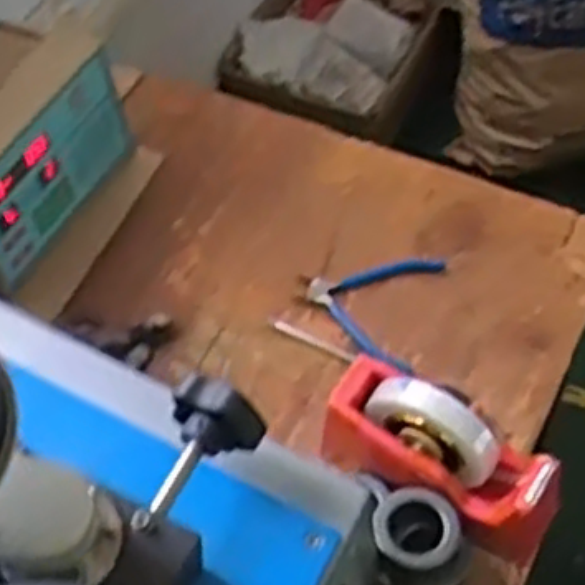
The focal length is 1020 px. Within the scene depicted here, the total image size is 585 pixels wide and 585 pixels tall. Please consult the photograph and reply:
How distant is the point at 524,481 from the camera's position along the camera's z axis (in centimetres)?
79.6

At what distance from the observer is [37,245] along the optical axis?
1.02 meters

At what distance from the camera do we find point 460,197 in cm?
103.1

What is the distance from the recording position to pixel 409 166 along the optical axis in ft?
3.43

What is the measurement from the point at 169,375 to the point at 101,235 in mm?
171

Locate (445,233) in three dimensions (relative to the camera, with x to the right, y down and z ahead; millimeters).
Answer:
(153, -58, 1021)

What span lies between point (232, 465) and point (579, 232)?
50.2 centimetres

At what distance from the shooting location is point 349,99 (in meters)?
1.75

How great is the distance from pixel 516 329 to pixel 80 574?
52.2 cm

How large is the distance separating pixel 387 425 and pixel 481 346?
18.4cm

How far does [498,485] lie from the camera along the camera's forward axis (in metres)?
0.82

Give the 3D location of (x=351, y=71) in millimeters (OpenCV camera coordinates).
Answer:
(101, -378, 1776)

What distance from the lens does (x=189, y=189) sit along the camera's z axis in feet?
3.50

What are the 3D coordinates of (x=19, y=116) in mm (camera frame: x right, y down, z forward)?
(-253, -162, 954)

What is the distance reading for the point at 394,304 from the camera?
1.00 m

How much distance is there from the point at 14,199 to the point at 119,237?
12.2 centimetres

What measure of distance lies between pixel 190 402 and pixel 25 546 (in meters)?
0.14

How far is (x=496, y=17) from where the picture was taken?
1.61 metres
